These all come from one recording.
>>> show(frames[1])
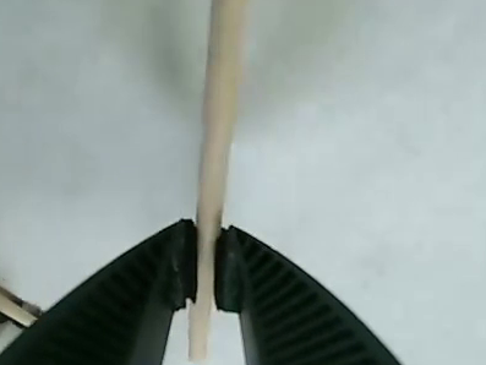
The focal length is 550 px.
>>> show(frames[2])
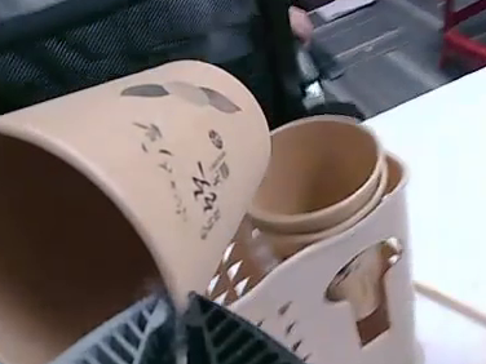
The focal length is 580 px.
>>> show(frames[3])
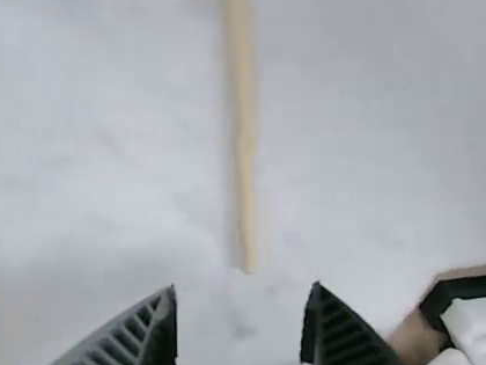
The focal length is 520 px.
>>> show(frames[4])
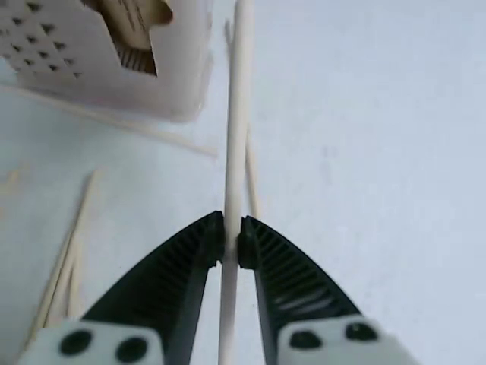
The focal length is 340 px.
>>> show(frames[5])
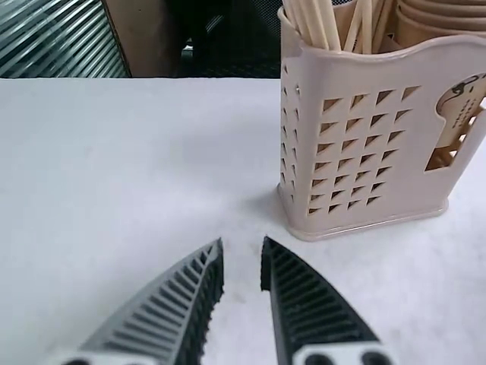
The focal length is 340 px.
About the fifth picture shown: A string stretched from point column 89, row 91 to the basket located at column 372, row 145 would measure 0.399m.
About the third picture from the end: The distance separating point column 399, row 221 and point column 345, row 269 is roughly 0.026m.
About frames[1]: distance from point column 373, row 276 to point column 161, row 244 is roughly 0.080m
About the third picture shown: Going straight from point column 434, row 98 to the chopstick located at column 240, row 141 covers 0.062m.
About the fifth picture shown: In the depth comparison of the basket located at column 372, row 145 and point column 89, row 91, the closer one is the basket located at column 372, row 145.
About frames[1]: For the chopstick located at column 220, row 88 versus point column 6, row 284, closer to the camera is the chopstick located at column 220, row 88.
